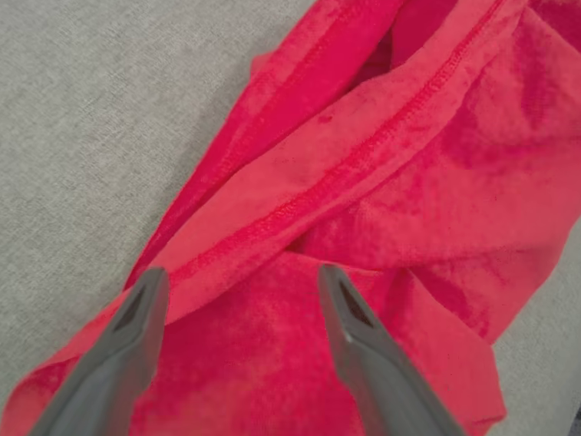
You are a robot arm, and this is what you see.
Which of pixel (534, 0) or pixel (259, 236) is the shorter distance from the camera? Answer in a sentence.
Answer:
I'd say pixel (259, 236).
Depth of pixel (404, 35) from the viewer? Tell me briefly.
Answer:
About 6.8 inches.
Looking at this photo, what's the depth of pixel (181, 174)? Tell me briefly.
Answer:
Close to 7.1 inches.
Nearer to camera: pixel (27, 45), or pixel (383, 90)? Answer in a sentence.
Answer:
Pixel (383, 90) is the nearer one.
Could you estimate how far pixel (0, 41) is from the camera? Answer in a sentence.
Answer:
That's 7.1 inches.
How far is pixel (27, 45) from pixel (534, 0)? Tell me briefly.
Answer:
Around 9.8 inches.
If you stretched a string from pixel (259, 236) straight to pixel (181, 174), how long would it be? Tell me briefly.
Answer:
Close to 2.8 inches.
